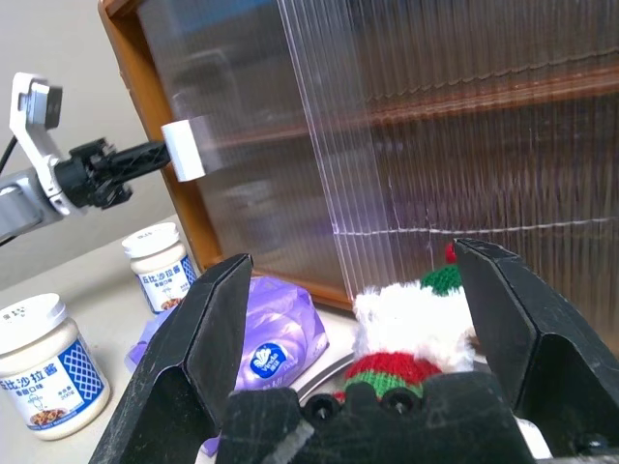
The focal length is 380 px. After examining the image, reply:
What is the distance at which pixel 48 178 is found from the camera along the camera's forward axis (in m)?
0.33

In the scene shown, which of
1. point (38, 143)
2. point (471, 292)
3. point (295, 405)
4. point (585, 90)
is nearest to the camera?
point (295, 405)

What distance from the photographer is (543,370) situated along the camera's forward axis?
67 mm

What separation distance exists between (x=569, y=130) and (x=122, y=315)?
403mm

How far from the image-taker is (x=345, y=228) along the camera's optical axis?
0.875 ft

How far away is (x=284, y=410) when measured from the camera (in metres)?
0.06

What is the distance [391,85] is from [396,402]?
19.2 cm

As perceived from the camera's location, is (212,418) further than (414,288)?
No

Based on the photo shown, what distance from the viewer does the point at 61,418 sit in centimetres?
26.3

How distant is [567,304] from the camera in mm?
70

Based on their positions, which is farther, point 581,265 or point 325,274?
point 325,274

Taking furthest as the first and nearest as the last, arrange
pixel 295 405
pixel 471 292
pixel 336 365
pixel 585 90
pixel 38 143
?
pixel 38 143
pixel 336 365
pixel 585 90
pixel 471 292
pixel 295 405

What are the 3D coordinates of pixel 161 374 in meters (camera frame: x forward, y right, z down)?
(0.064, -0.025, 0.024)

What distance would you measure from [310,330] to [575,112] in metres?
0.20

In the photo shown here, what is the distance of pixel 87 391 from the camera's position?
0.28 m

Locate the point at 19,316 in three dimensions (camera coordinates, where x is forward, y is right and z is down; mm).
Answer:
(264, -205, 60)

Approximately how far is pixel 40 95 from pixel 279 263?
256 mm

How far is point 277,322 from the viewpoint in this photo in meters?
0.25

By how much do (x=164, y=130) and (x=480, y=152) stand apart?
274mm

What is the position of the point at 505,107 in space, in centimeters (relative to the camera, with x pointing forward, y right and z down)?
(18.1, 9.5, -6.0)

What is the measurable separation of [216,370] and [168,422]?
0.01 metres

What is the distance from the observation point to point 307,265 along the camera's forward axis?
0.31 metres
